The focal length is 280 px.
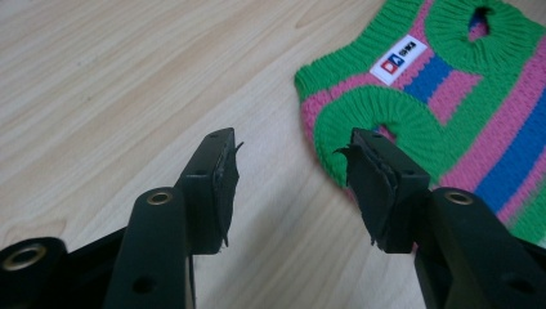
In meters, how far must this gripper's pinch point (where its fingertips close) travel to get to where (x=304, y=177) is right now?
0.03

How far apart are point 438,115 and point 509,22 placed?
85 millimetres

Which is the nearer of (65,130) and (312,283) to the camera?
(312,283)

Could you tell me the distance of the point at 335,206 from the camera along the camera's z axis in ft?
0.45

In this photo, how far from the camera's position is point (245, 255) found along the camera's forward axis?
5.06 inches

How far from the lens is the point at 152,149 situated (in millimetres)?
153

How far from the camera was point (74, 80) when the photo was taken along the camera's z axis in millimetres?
174

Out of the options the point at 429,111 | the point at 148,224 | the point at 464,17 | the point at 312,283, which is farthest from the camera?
the point at 464,17

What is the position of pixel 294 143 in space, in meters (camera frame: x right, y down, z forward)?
(0.011, -0.006, 0.152)

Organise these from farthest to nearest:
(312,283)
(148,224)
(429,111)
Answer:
1. (429,111)
2. (312,283)
3. (148,224)

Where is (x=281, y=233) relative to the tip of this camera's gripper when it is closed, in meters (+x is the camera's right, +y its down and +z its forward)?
(-0.006, 0.030, 0.019)

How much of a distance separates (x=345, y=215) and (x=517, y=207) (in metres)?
0.08

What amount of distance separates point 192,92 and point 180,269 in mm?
133

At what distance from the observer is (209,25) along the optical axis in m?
0.19

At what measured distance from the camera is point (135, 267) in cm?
5.3

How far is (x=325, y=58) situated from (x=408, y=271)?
0.12 meters

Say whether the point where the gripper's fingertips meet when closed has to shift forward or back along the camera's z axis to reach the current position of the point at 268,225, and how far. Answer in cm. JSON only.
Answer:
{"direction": "forward", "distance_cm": 2.0}

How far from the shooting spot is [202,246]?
3.19 inches

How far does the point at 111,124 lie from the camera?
160 millimetres

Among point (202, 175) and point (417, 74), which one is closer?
point (202, 175)

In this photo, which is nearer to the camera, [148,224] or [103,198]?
[148,224]

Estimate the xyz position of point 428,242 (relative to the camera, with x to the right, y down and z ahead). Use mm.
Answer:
(40, 23, 71)

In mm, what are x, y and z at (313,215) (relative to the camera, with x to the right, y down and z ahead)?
(19, 29, 135)

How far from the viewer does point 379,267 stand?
12.5cm

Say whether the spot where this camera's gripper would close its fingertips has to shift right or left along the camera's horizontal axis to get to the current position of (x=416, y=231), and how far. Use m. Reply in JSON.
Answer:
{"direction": "right", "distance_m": 0.030}

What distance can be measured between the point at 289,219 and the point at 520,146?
123 mm
